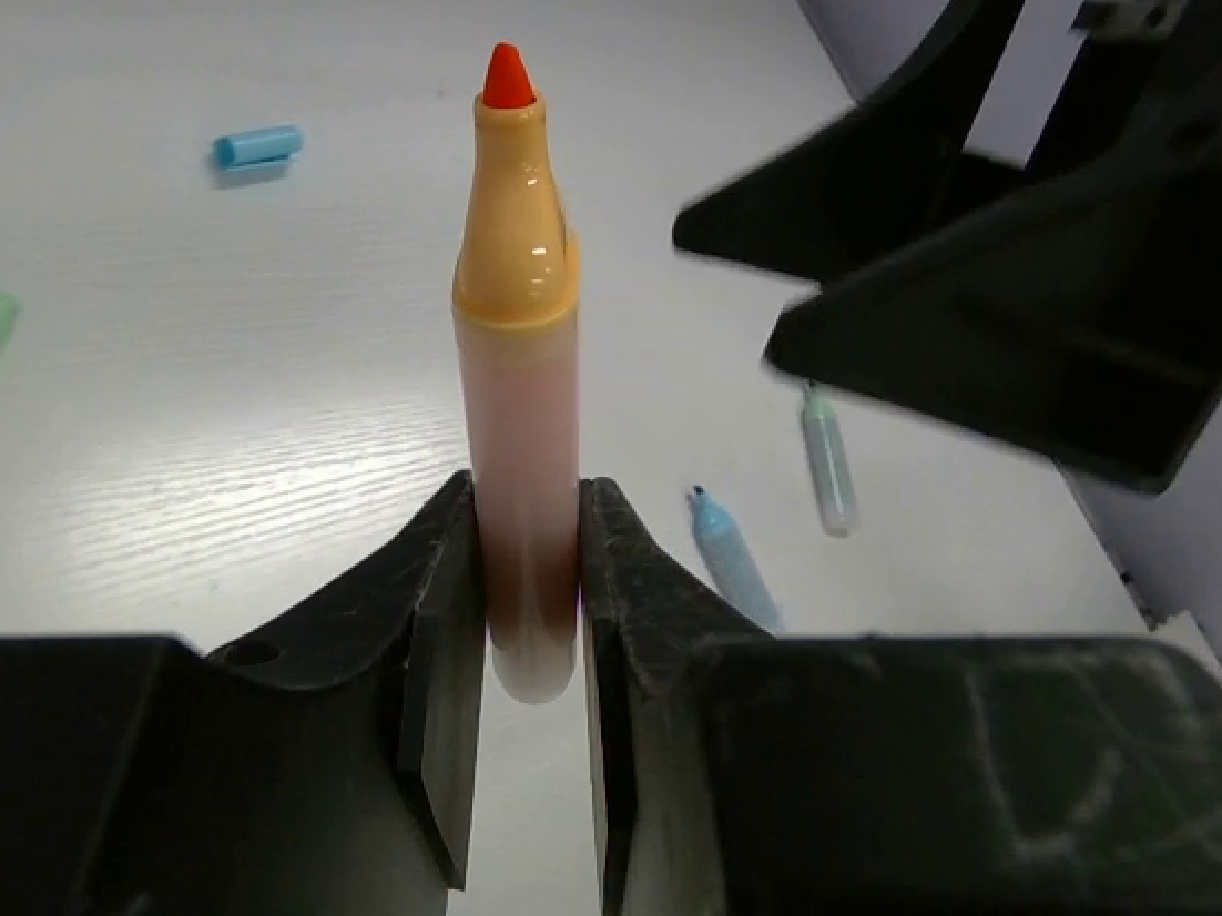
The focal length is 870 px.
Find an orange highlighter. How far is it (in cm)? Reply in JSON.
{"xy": [515, 271], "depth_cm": 9.1}
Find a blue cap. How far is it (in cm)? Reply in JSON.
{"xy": [260, 149], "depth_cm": 43.2}
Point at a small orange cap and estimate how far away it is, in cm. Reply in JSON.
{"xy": [506, 83], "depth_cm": 8.5}
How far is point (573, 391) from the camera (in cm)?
10.5
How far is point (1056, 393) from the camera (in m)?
0.172
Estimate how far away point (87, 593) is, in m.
0.325
